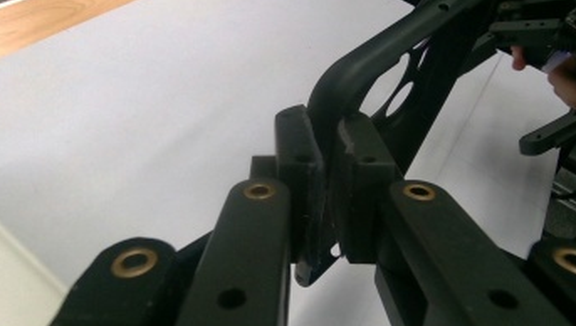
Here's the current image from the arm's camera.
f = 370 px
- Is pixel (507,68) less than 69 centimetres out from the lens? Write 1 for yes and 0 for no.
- 1
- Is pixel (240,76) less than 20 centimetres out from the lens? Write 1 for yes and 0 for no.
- 0
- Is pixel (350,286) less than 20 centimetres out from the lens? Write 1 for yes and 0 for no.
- 0
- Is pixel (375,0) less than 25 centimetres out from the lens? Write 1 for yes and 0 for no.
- 0
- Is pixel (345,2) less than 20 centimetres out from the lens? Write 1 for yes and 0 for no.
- 0
